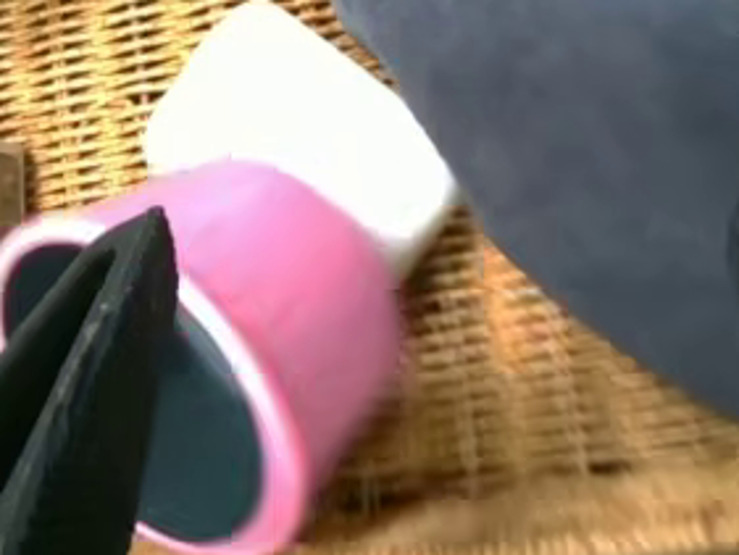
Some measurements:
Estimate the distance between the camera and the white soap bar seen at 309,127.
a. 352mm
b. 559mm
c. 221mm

c. 221mm

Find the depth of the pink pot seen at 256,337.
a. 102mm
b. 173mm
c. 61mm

b. 173mm

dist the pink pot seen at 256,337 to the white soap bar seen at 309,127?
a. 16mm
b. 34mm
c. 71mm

c. 71mm

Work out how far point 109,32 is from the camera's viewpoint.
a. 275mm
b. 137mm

a. 275mm

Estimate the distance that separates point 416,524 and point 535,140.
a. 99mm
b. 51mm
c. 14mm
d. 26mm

a. 99mm

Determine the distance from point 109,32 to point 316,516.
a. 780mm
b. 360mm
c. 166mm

c. 166mm

